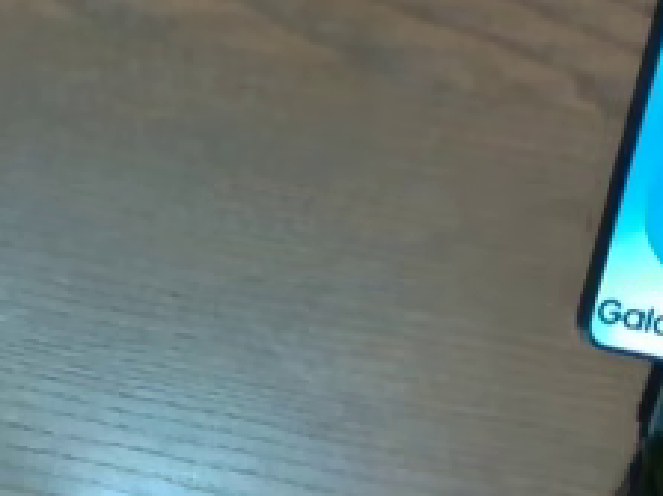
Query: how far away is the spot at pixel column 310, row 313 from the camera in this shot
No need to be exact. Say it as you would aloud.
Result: thirty-three centimetres
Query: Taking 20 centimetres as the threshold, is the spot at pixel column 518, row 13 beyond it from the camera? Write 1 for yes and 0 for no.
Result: 1
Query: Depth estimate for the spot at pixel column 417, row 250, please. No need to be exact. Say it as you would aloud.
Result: thirty-three centimetres
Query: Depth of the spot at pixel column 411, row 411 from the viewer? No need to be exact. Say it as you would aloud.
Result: thirty-four centimetres
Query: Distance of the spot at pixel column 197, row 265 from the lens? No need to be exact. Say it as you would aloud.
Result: thirty-two centimetres
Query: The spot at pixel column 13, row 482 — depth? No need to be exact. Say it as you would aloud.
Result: thirty-two centimetres
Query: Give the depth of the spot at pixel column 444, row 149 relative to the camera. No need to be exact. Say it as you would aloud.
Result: thirty-three centimetres
